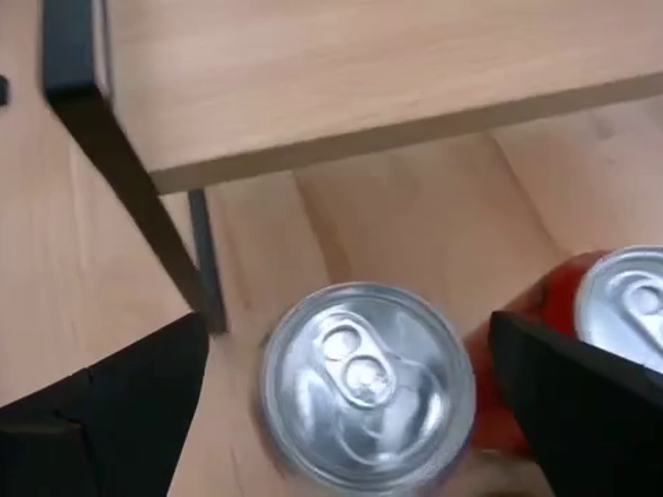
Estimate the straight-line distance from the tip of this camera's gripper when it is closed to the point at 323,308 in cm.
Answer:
2.1

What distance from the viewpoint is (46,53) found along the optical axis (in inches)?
3.49

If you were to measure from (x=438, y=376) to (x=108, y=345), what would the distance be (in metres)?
0.190

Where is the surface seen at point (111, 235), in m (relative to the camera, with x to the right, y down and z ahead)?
(-0.135, -0.008, 0.266)

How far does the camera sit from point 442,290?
0.856 feet

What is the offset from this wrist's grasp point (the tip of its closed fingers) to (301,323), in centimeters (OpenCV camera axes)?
(-1.4, 0.3, 1.8)

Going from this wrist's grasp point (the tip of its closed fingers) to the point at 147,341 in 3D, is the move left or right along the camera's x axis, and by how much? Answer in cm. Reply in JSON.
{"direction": "left", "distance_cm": 4.1}

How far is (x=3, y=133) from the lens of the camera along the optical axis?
29.8cm

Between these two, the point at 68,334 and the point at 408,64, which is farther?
the point at 68,334

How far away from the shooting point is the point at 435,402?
0.398 ft

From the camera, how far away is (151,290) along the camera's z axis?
25.2 cm

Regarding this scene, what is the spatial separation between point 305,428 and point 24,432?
0.079 meters

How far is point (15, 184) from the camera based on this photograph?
28.0cm

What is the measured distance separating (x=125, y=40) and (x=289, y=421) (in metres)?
0.128

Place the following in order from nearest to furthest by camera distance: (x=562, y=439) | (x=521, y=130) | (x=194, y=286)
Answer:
(x=562, y=439) < (x=194, y=286) < (x=521, y=130)

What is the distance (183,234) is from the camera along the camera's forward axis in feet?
0.877

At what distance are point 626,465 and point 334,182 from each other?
238mm

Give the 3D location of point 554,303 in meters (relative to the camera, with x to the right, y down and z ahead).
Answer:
(0.067, 0.016, 0.138)

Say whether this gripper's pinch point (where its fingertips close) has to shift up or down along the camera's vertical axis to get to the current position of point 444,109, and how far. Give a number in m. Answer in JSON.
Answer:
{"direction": "up", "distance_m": 0.060}

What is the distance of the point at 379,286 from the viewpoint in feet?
0.434

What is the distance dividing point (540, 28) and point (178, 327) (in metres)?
0.147

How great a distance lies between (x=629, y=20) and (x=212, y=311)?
0.722ft

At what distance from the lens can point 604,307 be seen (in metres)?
0.130

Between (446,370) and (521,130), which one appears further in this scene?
(521,130)

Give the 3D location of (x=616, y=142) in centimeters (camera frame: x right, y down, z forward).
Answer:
(19.6, -7.3, 31.5)

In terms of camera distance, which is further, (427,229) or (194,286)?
(427,229)

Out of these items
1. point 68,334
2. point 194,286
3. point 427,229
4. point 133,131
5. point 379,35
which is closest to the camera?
point 133,131
